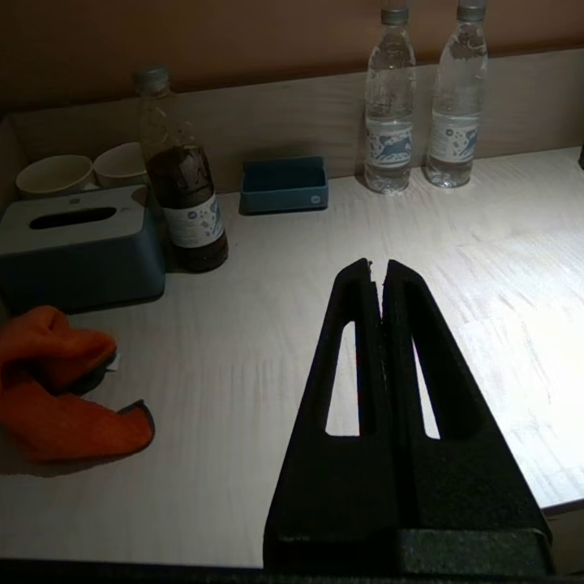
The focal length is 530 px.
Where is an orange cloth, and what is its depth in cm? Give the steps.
Pixel: (63, 428)
Opposite edges: (21, 315), (91, 459)
Apparent span = √((91 - 21)² + (459 - 315)²) = 160 px
Physical span ≈ 13.7 cm
Distance = focal length × physical span / apparent span = 530 × 13.7 / 160 = 45.4 cm
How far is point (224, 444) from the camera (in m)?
0.453
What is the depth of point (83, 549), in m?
0.391
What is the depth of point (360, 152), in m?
0.756
